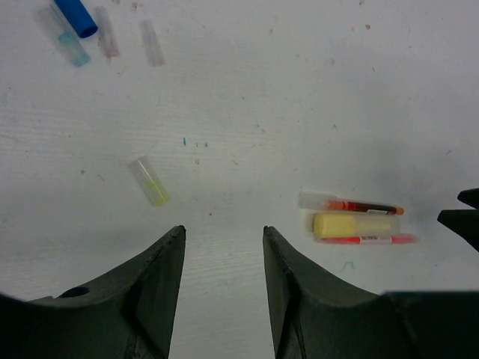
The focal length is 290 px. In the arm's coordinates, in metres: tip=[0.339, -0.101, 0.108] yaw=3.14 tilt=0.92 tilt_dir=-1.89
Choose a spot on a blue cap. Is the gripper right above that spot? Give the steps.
Blue cap: at (73, 13)
Spot straight below the gripper: (185, 213)
Offset right in the picture ≈ -0.080 m
Offset up in the picture ≈ 0.138 m
Picture right, in the arm's axes = (cos(yaw), sin(yaw)) = (cos(3.14), sin(3.14)) = (-1.000, 0.002)
Picture up, in the arm's axes = (-sin(yaw), cos(yaw)) = (-0.002, -1.000)
Move = offset right * picture right + offset up * picture up = -0.080 * (-1.000, 0.002) + 0.138 * (-0.002, -1.000) = (0.080, -0.138) m
New position = tip + move = (0.339, -0.101) + (0.080, -0.138) = (0.419, -0.239) m
Length of the move = sqrt(0.080^2 + (-0.138)^2) = 0.160 m
Lined up (within 0.02 m)? 0.160 >= 0.02, so no
